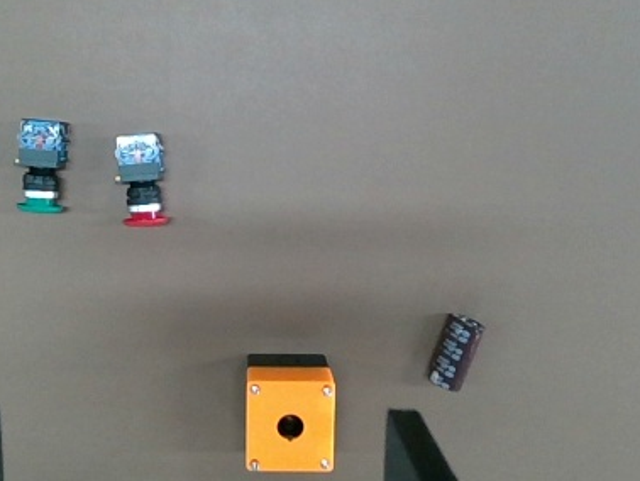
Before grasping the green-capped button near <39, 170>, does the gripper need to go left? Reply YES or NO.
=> YES
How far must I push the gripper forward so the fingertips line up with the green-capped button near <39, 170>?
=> The green-capped button near <39, 170> is 39.7 cm ahead.
